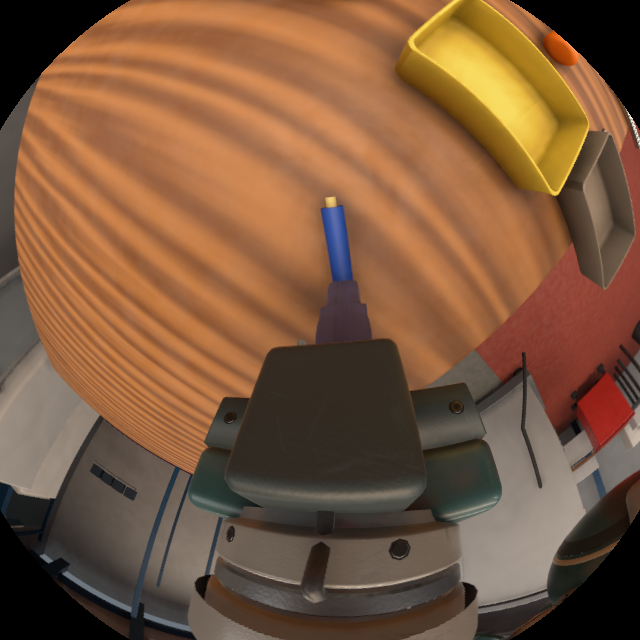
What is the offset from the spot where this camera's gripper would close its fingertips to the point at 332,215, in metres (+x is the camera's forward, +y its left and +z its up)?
(-0.030, 0.010, 0.047)

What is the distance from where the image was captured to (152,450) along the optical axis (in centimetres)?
60.2

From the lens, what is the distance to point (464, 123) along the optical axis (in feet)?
0.29

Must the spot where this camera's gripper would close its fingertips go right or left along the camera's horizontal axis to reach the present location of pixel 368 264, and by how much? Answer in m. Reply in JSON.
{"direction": "right", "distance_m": 0.020}

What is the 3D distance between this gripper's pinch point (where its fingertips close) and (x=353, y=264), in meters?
0.02

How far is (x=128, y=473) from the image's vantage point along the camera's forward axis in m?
2.86

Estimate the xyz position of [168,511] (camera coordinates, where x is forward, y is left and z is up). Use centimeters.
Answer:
(286.2, 339.2, -428.7)

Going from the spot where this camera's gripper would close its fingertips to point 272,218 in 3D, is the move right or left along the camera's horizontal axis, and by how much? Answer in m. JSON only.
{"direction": "left", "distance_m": 0.054}

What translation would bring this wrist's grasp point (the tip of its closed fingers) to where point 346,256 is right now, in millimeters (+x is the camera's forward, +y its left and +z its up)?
(-13, -1, 23)

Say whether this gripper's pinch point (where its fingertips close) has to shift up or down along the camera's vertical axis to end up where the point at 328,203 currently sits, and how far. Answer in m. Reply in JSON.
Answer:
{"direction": "up", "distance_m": 0.056}

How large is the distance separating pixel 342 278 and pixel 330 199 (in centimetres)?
5.7

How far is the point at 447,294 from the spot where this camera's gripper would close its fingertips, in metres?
0.10

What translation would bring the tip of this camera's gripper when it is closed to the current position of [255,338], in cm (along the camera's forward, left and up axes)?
(5.3, 8.3, -4.1)

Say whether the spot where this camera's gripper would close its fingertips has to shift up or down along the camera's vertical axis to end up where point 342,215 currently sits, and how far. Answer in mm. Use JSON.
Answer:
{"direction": "up", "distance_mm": 48}

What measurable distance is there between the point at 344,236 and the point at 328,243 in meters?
0.01

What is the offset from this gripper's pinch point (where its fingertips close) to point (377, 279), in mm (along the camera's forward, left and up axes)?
(9, -29, 11)

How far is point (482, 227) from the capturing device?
0.14 meters

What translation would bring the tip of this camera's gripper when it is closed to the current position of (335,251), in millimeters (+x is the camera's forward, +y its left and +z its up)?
(-16, 7, 25)

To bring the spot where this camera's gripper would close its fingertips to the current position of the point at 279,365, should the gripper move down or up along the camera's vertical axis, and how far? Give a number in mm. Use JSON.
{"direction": "down", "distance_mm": 32}

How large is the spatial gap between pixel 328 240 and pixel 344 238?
1.1 cm
